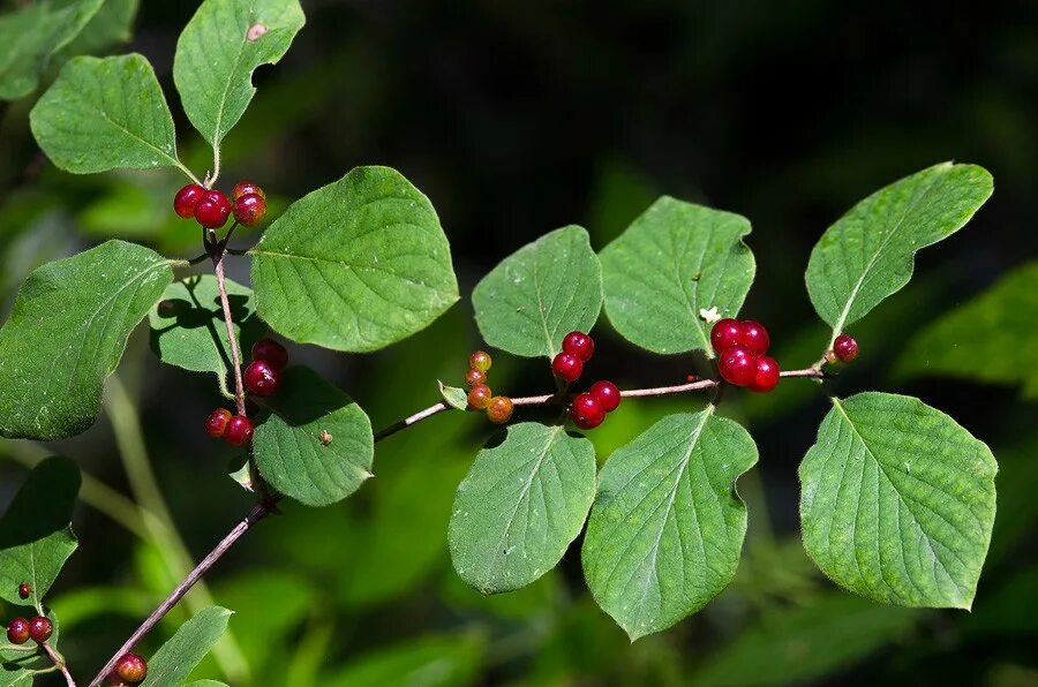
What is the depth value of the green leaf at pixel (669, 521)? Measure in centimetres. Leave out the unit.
33.4
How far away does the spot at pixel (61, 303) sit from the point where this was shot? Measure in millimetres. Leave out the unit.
338
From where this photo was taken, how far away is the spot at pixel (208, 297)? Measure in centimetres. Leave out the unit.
35.8
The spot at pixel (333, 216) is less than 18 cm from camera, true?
no
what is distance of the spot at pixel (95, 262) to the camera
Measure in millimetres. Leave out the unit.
340
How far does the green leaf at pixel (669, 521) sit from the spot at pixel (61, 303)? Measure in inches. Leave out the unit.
5.1
